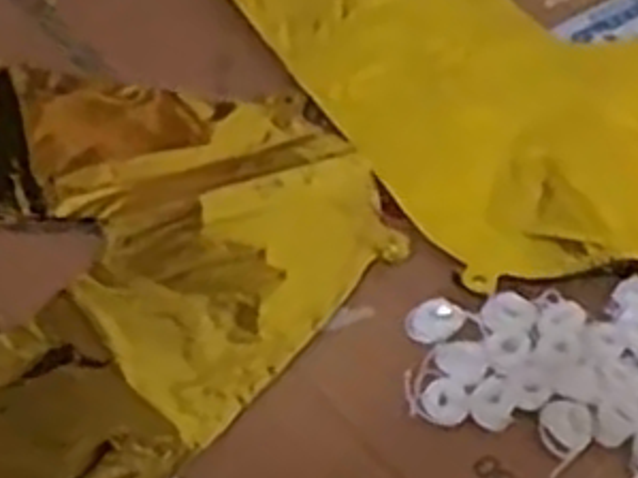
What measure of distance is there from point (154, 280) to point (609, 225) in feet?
0.713

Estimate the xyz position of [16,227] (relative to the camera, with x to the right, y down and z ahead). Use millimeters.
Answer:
(-143, -6, 621)

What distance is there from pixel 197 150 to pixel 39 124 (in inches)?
3.22

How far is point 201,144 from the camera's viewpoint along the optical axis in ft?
2.179

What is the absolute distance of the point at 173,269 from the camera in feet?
1.985

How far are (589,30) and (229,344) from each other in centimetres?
29.3

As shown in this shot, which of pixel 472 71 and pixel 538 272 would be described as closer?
pixel 538 272

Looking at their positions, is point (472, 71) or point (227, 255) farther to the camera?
point (472, 71)

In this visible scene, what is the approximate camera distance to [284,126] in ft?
2.206

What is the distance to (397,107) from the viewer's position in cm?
69.0

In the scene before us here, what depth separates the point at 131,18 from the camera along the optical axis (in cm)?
73.0

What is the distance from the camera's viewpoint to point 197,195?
0.633 meters

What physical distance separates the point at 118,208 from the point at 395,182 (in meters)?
0.134

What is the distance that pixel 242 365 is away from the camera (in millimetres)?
582

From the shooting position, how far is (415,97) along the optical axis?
0.701m

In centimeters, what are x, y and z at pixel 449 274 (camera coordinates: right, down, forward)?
(5.9, 1.6, 62.2)

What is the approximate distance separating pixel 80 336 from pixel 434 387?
157mm

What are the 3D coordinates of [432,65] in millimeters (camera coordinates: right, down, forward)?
(59, -91, 722)

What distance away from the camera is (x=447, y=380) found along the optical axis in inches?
23.11

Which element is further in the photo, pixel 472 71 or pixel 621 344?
pixel 472 71

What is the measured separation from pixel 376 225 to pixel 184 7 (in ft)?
0.606
